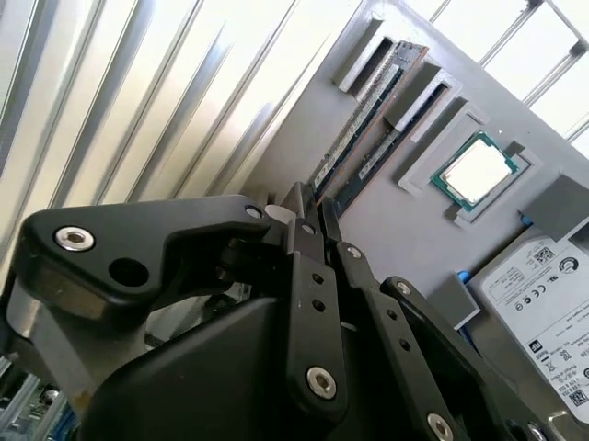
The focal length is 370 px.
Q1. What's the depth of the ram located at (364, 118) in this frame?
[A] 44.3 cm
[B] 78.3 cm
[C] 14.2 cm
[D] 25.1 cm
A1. C

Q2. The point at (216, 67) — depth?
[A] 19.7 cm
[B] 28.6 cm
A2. A

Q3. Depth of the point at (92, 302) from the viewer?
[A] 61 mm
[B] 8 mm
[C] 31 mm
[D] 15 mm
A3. A

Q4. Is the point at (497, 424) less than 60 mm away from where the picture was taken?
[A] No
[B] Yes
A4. A

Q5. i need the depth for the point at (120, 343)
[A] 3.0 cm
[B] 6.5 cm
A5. B

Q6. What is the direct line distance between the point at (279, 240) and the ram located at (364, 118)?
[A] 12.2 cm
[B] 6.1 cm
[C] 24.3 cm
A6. B

